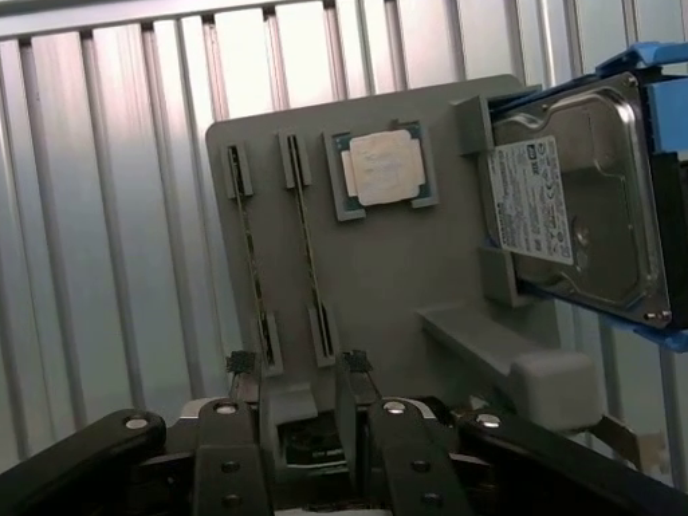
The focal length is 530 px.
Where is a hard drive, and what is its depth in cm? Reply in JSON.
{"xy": [577, 203], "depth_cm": 23.6}
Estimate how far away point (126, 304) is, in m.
0.347
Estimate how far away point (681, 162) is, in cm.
19.5
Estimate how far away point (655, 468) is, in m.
0.230
